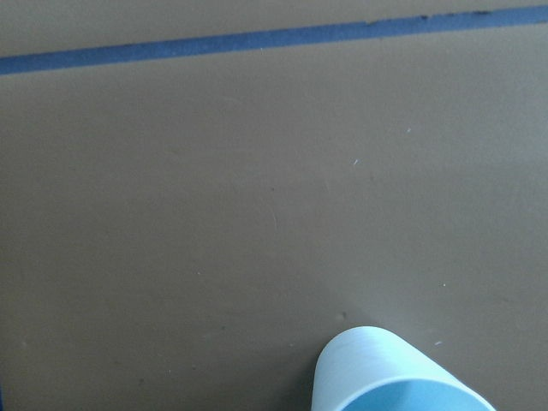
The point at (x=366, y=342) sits 20.8cm from the camera.
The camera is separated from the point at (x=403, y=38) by 22.3cm.
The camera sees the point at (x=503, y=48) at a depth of 22.3cm.
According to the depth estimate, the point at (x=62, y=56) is 22.5cm from the camera.
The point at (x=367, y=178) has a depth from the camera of 22.6cm.
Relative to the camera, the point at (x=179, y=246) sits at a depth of 22.9cm.
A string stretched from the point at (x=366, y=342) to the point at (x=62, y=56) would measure 23.0cm.
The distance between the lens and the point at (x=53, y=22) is 22.5cm.
